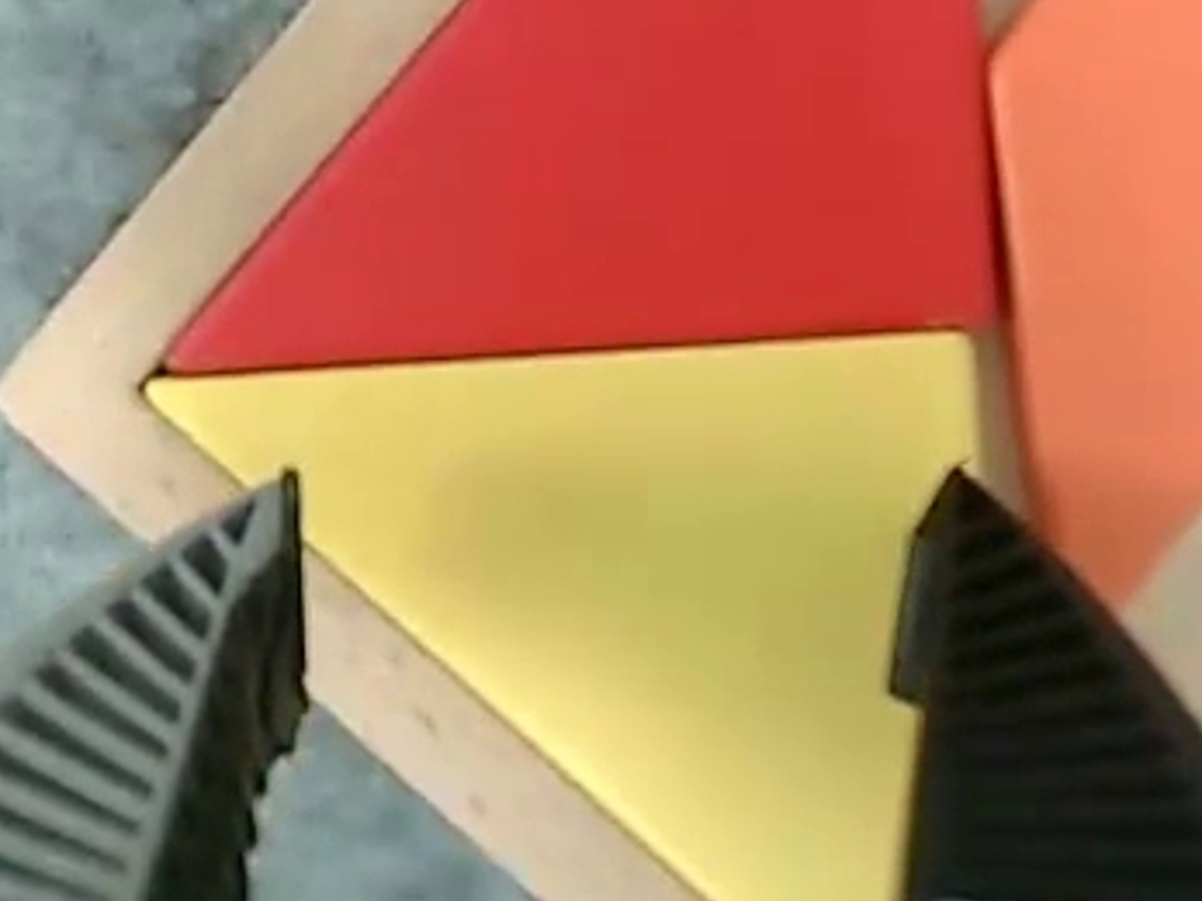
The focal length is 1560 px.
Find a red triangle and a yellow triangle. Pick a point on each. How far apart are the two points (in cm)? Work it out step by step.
Red triangle: pixel (694, 123), depth ≈ 12.4 cm
Yellow triangle: pixel (646, 545), depth ≈ 12.8 cm
Gap across the image ≈ 3.4 cm
Depth gap = 12.8 - 12.4 = 0.4 cm
Distance = sqrt(gap across the image^2 + depth gap^2) = sqrt(3.4^2 + 0.4^2) = 3.4 cm
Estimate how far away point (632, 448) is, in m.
0.13
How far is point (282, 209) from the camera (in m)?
0.13
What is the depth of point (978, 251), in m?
0.12
